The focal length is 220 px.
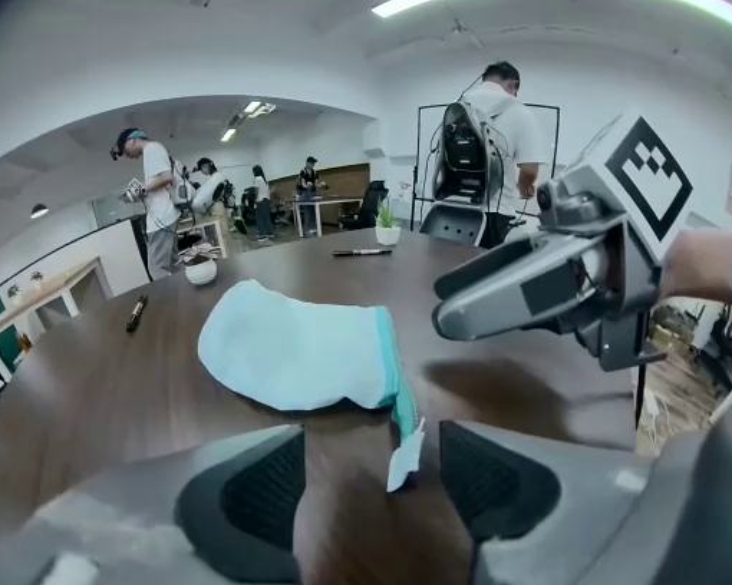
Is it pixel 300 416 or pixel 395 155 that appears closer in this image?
pixel 300 416

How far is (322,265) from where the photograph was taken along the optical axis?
0.439m

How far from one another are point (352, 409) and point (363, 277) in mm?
262

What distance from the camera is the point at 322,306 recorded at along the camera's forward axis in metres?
0.264

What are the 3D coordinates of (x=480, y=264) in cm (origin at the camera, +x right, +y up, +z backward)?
(10.4, 2.7, -18.5)

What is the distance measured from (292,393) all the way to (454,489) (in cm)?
12.0

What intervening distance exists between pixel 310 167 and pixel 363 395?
466.4cm

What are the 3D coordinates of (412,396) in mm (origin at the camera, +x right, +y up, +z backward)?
(38, -84, -161)

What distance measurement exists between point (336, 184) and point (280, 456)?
4634 mm

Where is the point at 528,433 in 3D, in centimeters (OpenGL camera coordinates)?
(12.6, -10.5, -12.1)

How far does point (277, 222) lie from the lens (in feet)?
17.199

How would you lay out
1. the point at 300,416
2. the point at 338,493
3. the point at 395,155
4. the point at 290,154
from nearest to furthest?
the point at 338,493
the point at 300,416
the point at 395,155
the point at 290,154

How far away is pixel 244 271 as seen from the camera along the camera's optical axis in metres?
0.425

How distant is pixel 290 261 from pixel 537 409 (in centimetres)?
49.1

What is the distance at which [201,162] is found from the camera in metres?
2.257

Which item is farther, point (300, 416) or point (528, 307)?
point (300, 416)

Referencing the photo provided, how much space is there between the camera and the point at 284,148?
4.464 metres

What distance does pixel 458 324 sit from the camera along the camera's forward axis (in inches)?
5.00

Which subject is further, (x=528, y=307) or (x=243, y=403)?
(x=243, y=403)

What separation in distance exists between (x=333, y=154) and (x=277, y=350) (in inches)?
180.39

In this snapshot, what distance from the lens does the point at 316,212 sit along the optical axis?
3706 mm

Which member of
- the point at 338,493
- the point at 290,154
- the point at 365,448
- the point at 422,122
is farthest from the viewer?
the point at 290,154

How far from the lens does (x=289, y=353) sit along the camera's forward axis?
176 millimetres
